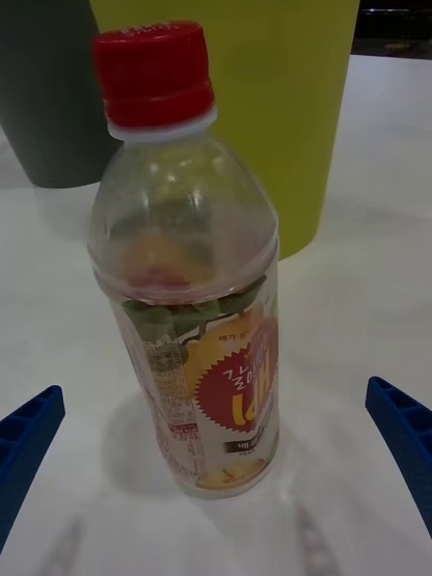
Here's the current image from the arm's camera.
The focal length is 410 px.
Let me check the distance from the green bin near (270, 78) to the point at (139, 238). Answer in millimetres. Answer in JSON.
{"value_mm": 185}
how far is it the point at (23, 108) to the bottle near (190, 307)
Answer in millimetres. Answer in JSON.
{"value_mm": 431}
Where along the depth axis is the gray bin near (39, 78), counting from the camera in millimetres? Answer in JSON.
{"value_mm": 421}
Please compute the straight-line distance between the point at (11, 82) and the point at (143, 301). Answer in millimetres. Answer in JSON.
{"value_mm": 419}
